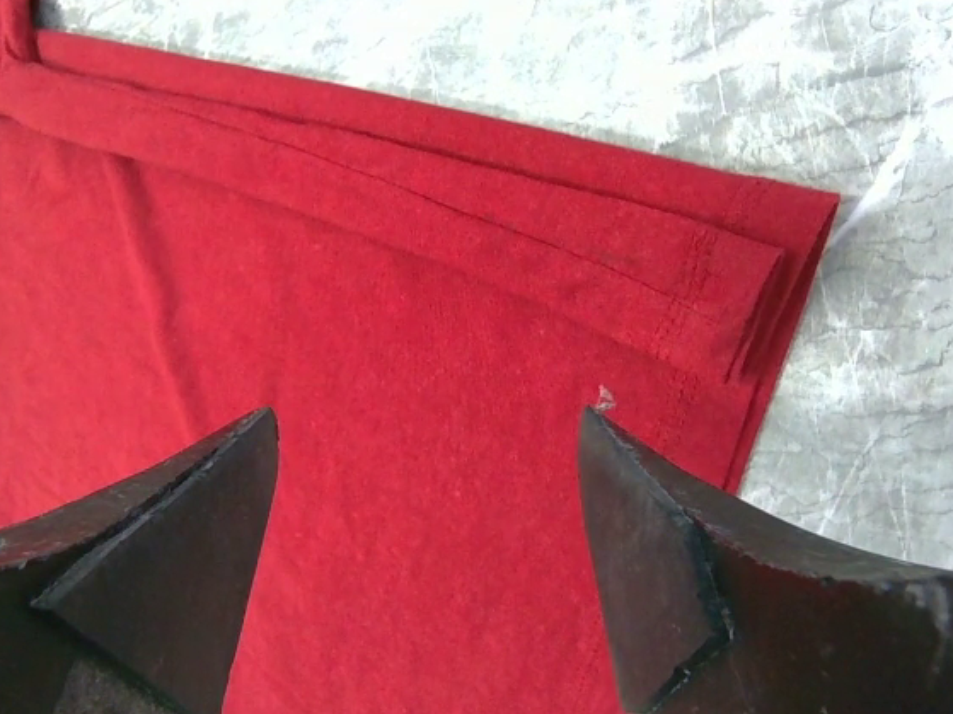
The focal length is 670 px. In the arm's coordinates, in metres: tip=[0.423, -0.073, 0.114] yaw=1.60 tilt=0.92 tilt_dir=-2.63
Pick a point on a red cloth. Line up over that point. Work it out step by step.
Red cloth: pixel (149, 244)
Spot straight below the gripper: (585, 373)
Offset right in the picture ≈ -0.237 m
Offset up in the picture ≈ 0.052 m
Picture right, in the arm's axes = (cos(yaw), sin(yaw)) = (cos(1.60), sin(1.60)) = (-0.029, 1.000)
Picture up, in the arm's axes = (-sin(yaw), cos(yaw)) = (-1.000, -0.029)
Move = offset right × picture right + offset up × picture up = -0.237 × (-0.029, 1.000) + 0.052 × (-1.000, -0.029) = (-0.045, -0.239) m
New position = tip + move = (0.423, -0.073) + (-0.045, -0.239) = (0.378, -0.312) m
Distance to move = √((-0.045)² + (-0.239)²) = 0.243 m
Already lined up (within 0.02 m)? 0.243 ≥ 0.02, so no
